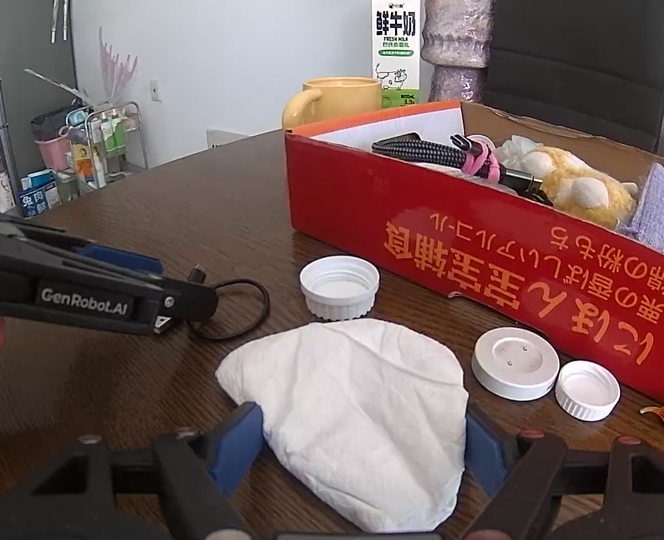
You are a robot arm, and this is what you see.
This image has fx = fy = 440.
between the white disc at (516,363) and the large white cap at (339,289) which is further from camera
the large white cap
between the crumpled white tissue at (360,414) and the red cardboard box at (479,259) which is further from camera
the red cardboard box
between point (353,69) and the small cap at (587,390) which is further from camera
point (353,69)
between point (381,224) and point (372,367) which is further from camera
point (381,224)
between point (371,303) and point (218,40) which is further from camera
point (218,40)
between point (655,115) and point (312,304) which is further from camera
point (655,115)
